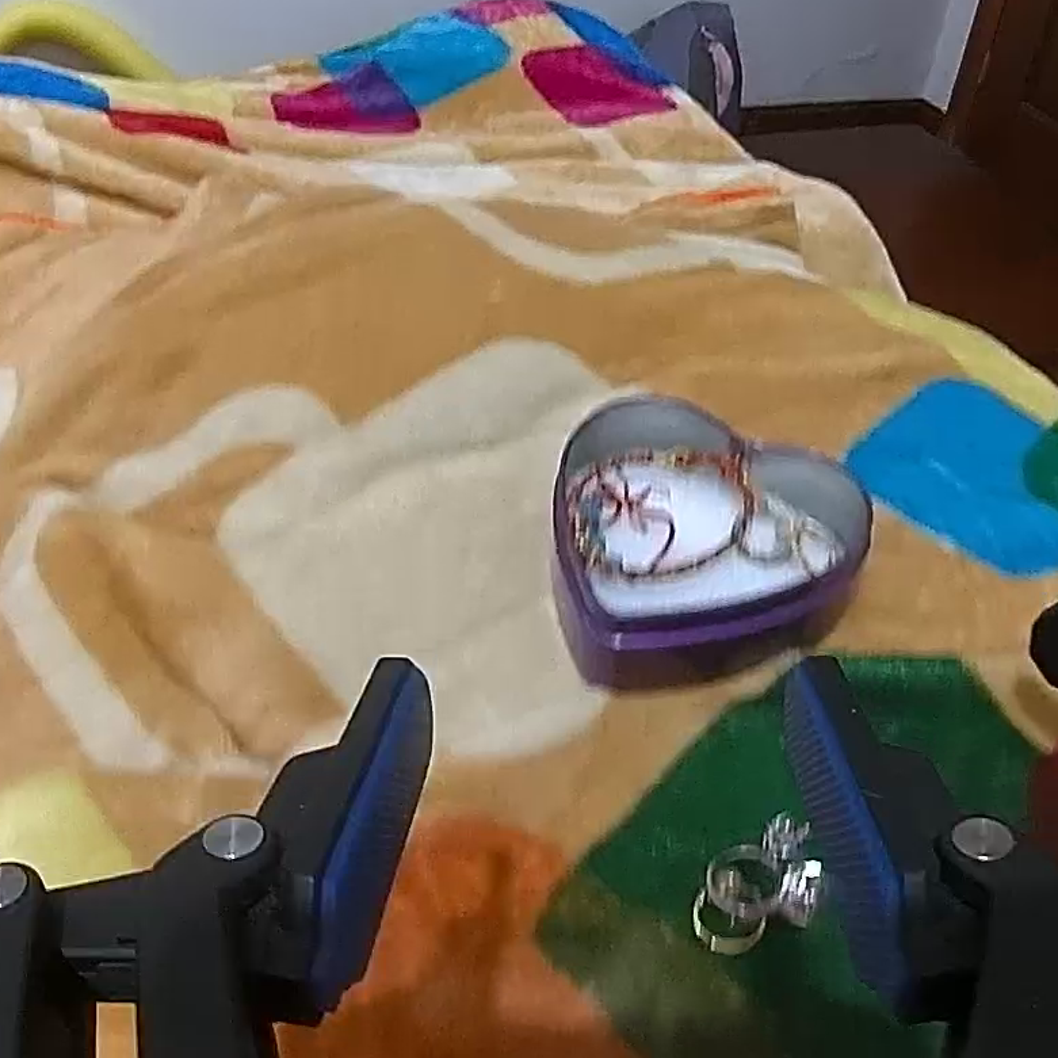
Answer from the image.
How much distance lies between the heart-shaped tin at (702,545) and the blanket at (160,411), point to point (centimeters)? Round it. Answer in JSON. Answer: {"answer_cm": 21}
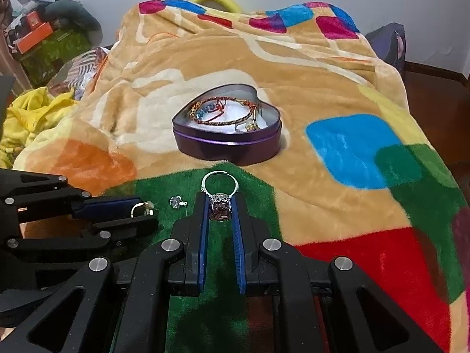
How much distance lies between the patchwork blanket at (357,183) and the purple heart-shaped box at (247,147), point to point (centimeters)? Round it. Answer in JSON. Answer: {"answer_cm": 10}
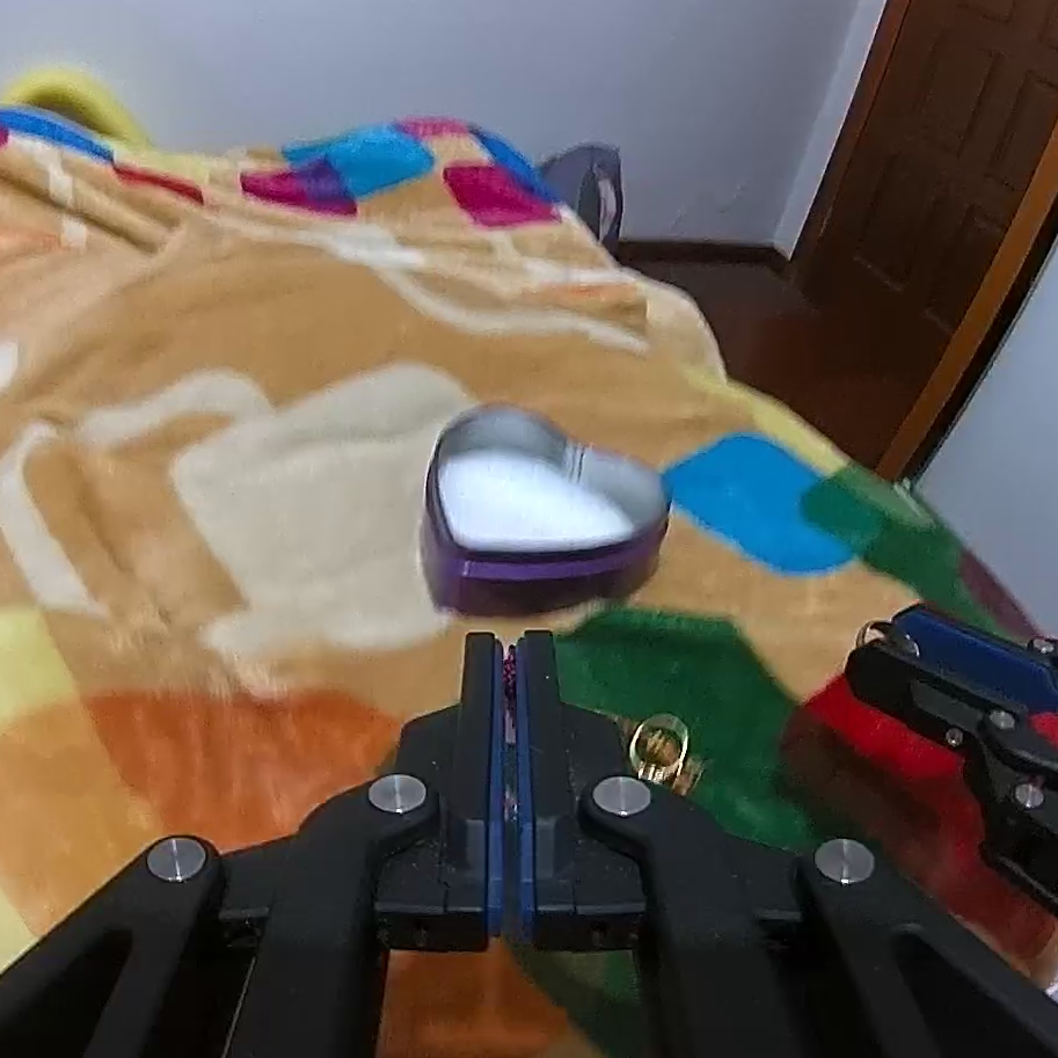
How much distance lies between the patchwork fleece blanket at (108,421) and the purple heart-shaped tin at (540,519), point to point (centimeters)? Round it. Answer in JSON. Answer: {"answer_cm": 21}
